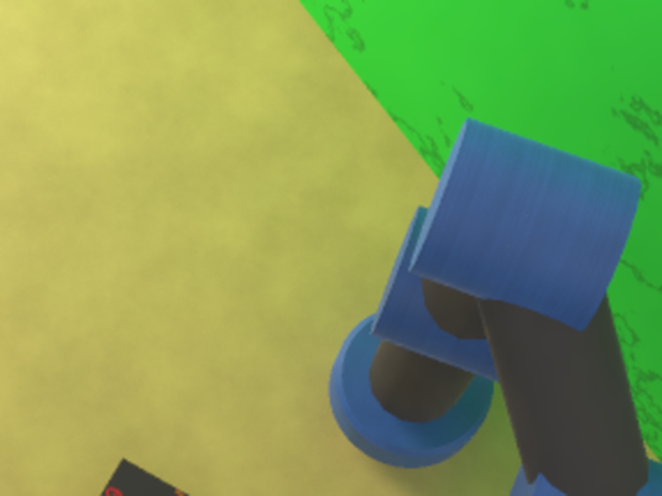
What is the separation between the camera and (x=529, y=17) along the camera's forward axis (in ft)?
3.518

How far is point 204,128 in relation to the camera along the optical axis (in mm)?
1283

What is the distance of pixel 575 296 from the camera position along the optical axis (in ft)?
2.848

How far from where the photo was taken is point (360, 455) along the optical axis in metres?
1.214

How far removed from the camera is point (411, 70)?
1236mm
